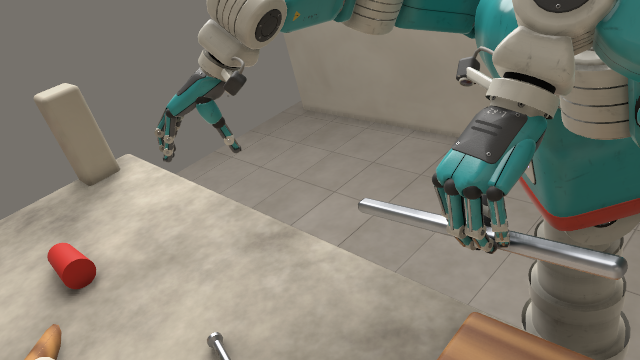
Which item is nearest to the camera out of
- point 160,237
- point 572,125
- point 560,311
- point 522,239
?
point 522,239

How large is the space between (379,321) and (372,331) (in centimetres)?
1.8

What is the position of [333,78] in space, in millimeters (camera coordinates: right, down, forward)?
(84, -629, 2978)

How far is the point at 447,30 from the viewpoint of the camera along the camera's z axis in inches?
25.83

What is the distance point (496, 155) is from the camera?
29.3 cm

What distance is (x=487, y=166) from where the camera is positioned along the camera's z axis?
293mm

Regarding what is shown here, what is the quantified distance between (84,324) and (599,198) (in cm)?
76.4

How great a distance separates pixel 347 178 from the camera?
243.2cm

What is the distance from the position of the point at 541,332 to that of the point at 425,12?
1.806 ft

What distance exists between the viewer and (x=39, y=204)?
3.930ft

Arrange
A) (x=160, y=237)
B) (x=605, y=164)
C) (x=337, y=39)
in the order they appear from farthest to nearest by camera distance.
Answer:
(x=337, y=39) > (x=160, y=237) > (x=605, y=164)

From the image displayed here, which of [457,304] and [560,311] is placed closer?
[457,304]

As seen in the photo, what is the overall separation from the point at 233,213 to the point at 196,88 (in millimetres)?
482

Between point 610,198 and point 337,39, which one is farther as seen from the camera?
point 337,39

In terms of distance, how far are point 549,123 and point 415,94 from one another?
209.1cm

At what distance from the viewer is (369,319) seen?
637mm

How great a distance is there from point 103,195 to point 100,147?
5.39 inches

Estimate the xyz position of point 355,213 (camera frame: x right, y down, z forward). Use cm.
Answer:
(15.9, 15.0, 215.8)

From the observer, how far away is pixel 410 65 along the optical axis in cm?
250.1

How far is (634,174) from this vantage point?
562mm

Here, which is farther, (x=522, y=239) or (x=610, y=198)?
(x=610, y=198)

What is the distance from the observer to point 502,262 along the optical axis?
169.7cm

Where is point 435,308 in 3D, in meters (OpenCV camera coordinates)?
(0.151, 0.168, 0.627)
